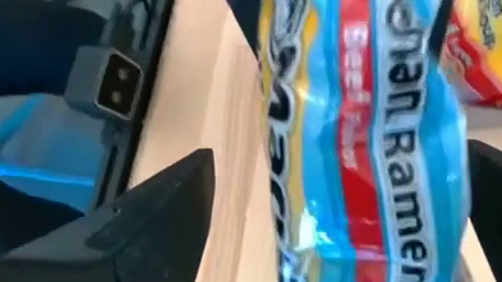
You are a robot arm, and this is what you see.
What is the blue-and-yellow plastic Maruchan packet at column 363, row 116's position relative to the fingertips, in the tool frame, in cm? Roughly is fine. Right 0 centimeters, then up 3 centimeters, then back 3 centimeters.
